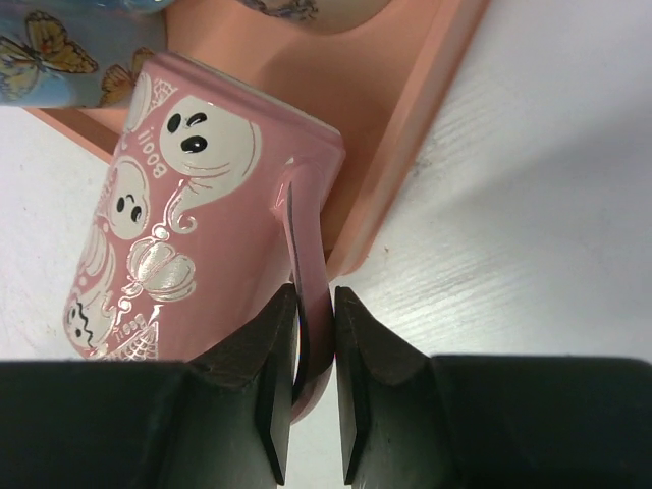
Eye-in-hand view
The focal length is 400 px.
[INFO] sensor-to-point at (348, 143) distance (cm): 20.8
[INFO] the point at (184, 356) z-depth (cm): 13.9
[INFO] the point at (65, 52) distance to camera (cm): 18.3
